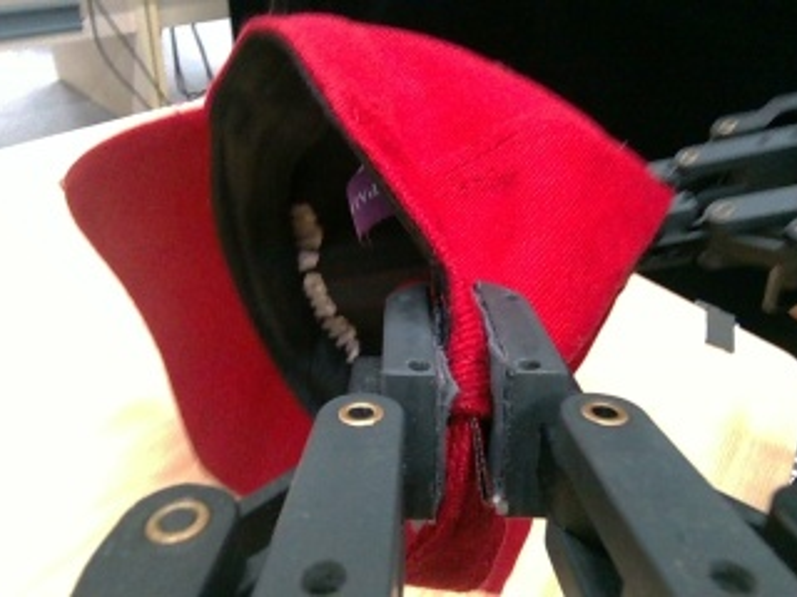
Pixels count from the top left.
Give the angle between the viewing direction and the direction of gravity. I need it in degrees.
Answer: 49
